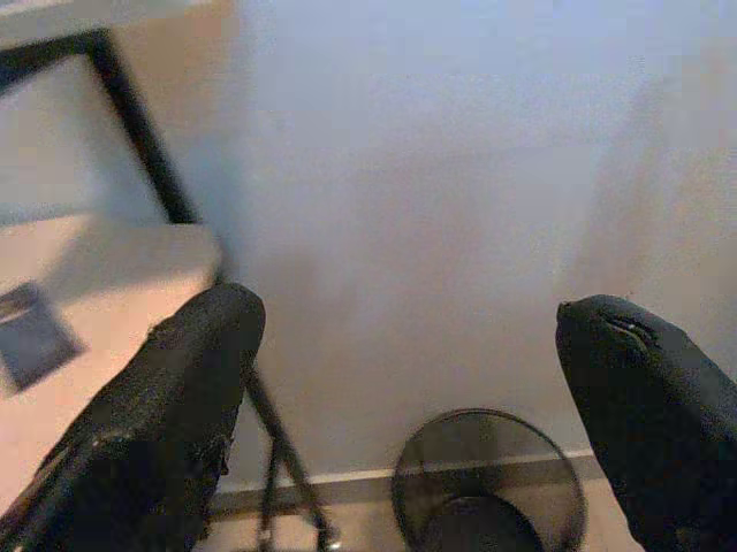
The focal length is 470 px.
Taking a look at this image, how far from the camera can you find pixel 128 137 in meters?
0.371

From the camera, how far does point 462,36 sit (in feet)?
1.243

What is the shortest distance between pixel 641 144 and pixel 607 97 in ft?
0.214

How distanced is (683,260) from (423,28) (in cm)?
39.8

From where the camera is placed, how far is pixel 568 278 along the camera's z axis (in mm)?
546

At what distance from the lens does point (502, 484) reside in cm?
82.7

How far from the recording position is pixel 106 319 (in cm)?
31.3

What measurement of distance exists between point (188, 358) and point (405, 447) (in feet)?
2.369

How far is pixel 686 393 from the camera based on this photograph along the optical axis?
0.064 metres

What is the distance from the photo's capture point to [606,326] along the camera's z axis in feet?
0.270

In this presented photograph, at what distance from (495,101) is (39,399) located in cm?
40.4

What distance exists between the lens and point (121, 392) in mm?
63

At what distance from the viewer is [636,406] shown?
0.071 m

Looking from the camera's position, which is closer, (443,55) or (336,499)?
(443,55)

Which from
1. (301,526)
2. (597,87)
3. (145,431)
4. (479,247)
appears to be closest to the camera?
(145,431)

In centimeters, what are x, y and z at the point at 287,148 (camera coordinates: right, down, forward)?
(-7.7, -11.8, 43.1)

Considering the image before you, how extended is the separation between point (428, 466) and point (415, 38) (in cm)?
67.4

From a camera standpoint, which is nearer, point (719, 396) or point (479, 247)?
point (719, 396)

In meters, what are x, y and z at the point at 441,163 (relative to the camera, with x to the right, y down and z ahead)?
(0.067, -0.109, 0.451)

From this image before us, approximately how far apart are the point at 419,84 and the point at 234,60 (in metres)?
0.154

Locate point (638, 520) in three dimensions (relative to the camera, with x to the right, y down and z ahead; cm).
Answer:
(4.2, 3.8, 7.4)

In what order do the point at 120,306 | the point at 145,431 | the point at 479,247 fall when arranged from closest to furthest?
the point at 145,431
the point at 120,306
the point at 479,247
